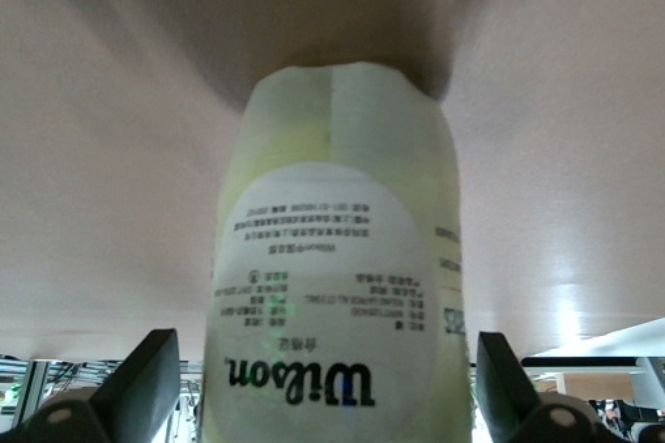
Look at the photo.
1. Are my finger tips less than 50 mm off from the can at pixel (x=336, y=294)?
no
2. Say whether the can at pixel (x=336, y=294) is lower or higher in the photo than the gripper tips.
higher
